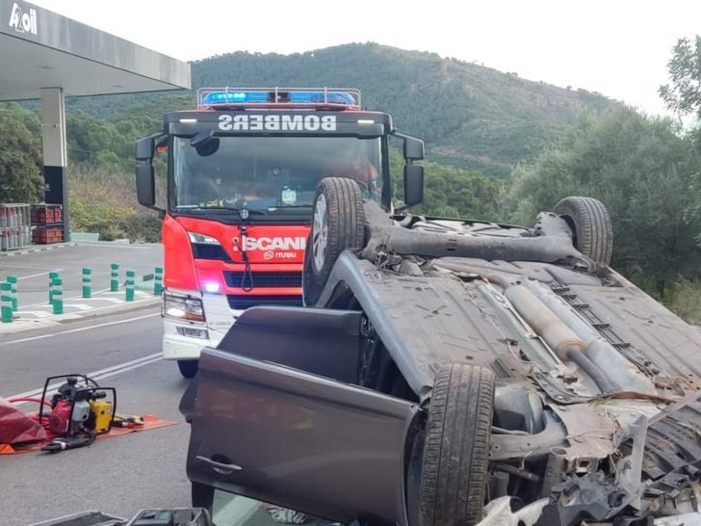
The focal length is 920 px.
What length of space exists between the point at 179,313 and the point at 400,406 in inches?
195

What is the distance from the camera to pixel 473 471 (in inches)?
125

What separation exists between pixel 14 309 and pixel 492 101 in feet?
186

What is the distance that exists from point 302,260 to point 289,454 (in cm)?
423

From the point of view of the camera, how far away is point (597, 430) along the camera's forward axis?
352cm

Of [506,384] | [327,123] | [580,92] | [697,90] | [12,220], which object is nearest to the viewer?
[506,384]

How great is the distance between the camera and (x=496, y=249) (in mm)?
5553

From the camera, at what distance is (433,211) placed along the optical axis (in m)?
23.7

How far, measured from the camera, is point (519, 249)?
18.4 feet

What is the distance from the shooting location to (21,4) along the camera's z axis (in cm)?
2063

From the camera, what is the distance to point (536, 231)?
20.0 feet

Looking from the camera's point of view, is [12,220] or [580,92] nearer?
[12,220]

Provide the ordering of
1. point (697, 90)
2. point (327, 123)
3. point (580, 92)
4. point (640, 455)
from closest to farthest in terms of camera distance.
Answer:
point (640, 455)
point (327, 123)
point (697, 90)
point (580, 92)

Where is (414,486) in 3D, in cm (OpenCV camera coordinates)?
(25, 87, 358)

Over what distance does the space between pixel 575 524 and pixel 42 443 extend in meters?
4.74

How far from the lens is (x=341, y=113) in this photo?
8757mm

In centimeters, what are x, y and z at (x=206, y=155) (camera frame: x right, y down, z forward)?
(-133, -99, 846)

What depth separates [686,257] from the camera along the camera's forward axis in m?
14.1

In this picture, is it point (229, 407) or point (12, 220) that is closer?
point (229, 407)

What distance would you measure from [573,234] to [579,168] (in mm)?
10778

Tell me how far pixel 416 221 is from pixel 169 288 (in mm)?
3069

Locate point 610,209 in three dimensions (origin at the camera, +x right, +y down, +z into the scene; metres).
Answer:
(4.07, -0.83, 14.67)

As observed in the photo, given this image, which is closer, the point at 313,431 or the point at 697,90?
the point at 313,431
